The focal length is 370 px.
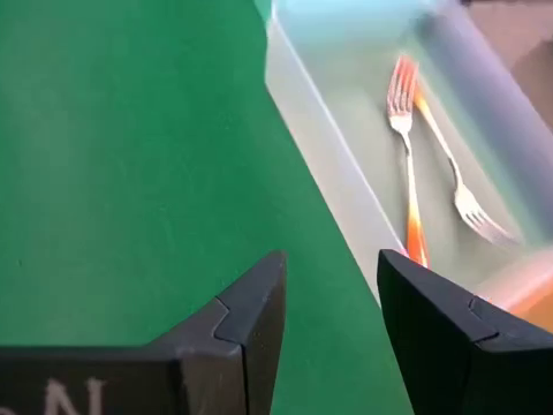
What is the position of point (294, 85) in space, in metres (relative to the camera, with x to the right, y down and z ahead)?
(0.013, -0.086, 0.265)

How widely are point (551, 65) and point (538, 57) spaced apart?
0.09 meters

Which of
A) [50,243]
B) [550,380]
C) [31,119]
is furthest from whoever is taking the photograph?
[31,119]

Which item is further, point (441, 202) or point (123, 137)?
point (441, 202)

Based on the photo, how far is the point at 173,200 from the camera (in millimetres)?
262

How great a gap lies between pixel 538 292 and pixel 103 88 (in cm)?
32.9

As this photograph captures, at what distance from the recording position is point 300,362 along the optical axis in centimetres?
23.9

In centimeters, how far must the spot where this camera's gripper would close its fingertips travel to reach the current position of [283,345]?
15.1

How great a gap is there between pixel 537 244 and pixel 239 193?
25.8cm

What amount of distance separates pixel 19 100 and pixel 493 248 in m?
0.38

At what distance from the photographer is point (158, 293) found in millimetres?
237

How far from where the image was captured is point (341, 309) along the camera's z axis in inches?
10.15

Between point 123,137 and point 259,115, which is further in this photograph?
point 259,115

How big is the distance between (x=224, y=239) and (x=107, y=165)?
0.304ft

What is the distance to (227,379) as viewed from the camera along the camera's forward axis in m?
0.05

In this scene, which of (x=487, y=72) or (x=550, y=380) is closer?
(x=550, y=380)

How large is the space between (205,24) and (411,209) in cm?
23.6

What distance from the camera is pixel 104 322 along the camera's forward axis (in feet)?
0.73

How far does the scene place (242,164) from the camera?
285 mm

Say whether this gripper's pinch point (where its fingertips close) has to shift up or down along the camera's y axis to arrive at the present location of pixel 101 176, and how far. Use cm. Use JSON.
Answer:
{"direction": "up", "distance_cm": 3.8}

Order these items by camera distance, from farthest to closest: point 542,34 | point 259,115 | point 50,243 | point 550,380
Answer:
point 542,34, point 259,115, point 50,243, point 550,380

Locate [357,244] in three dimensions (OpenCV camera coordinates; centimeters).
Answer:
(5.7, 2.6, 26.1)

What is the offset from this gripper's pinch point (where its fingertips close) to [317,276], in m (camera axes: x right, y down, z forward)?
(0.010, 0.030, 0.155)

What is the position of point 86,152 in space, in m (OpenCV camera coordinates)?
(-0.127, -0.037, 0.261)

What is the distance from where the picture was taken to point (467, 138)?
0.34 m

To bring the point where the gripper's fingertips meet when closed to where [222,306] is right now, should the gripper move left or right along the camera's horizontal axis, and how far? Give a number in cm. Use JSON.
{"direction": "left", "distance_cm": 2.9}

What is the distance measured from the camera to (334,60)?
0.35m
